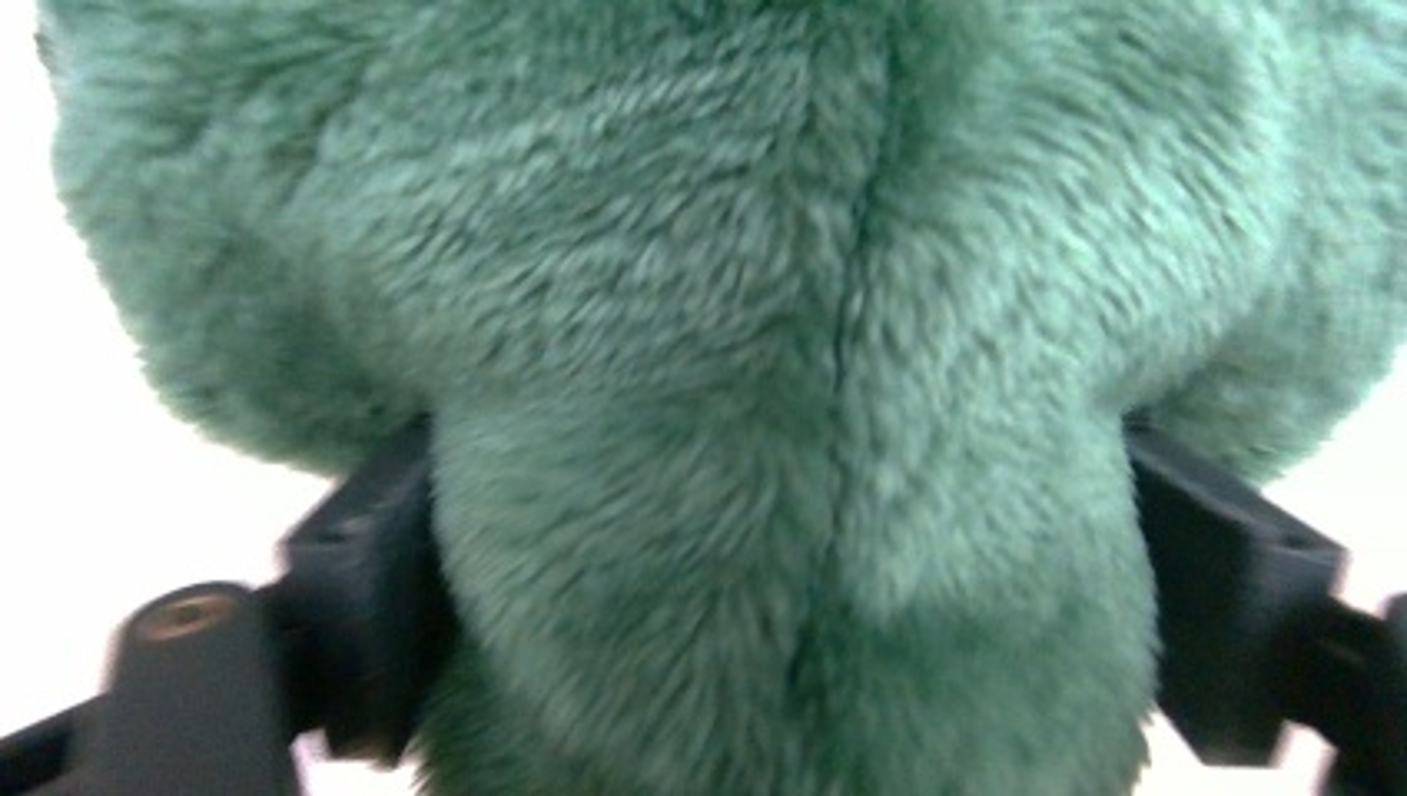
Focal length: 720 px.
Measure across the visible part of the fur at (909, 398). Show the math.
True size ≈ 14.1 cm
Endpoints: (164, 398), (1358, 398)
Size in pixels = 1358 - 164 = 1194 px
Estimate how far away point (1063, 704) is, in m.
0.072
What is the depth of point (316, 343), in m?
0.080
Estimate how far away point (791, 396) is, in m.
0.070
